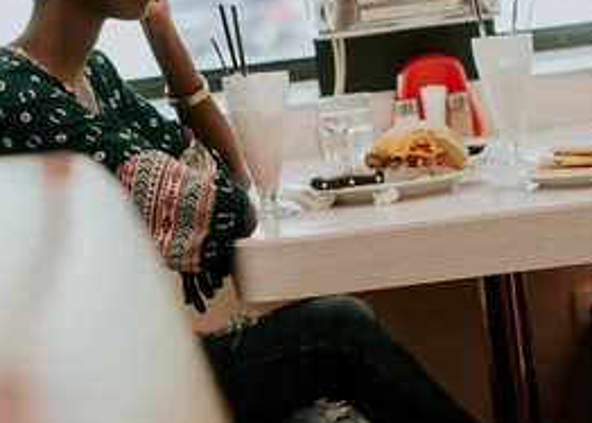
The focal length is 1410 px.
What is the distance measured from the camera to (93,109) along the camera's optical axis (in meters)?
2.06

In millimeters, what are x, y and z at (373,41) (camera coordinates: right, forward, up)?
(140, 2518, 304)

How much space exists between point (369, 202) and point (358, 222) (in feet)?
0.61

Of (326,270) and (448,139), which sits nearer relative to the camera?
(326,270)

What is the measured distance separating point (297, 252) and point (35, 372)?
1294 millimetres

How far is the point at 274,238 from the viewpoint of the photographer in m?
1.57

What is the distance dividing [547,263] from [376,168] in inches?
14.1

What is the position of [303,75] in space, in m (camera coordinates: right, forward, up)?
(0.02, 3.01, 0.29)

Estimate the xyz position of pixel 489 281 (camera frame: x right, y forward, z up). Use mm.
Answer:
(296, 2156, -107)

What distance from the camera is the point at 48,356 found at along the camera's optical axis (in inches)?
10.6

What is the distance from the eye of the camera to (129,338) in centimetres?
30

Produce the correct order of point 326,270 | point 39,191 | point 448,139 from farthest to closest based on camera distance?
point 448,139 → point 326,270 → point 39,191

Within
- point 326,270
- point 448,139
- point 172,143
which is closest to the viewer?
point 326,270

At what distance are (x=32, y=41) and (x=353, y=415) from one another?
26.7 inches

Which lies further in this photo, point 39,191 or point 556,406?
point 556,406

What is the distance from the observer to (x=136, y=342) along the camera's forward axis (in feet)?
0.99

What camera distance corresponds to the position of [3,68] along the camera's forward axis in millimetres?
1821

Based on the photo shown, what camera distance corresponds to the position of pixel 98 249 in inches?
14.7

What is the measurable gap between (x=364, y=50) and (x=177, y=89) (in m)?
0.40

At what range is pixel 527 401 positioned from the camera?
2.13m

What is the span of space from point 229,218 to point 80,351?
4.42 feet

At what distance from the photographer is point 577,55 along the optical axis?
2920 millimetres

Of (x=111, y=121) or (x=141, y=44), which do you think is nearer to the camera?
(x=111, y=121)
